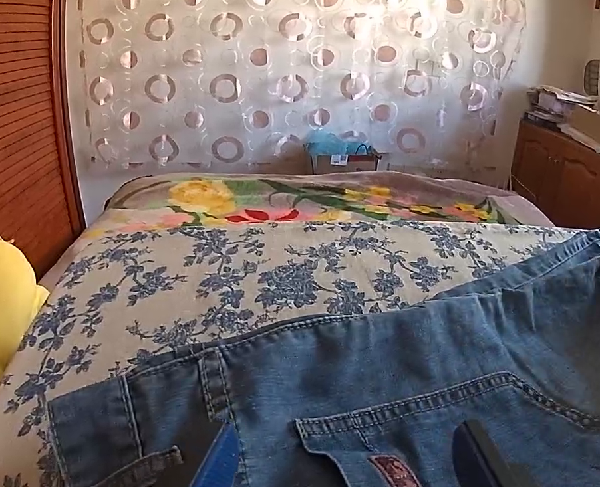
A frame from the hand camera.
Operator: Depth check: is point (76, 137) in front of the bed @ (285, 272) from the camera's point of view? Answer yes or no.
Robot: No
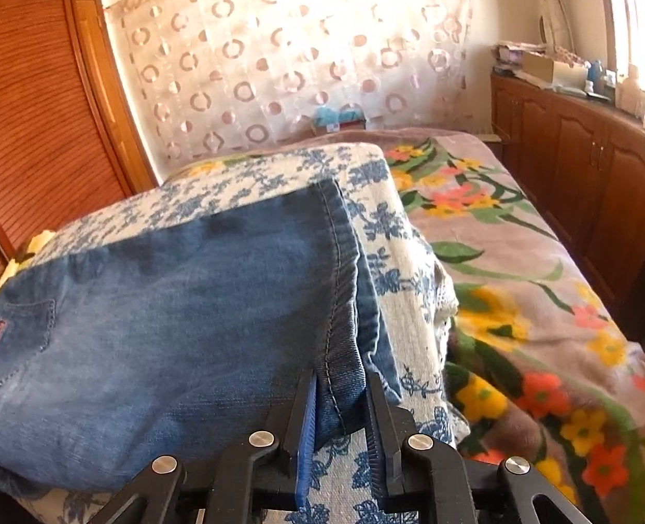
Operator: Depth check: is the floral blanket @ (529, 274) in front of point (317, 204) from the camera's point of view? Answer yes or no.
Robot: No
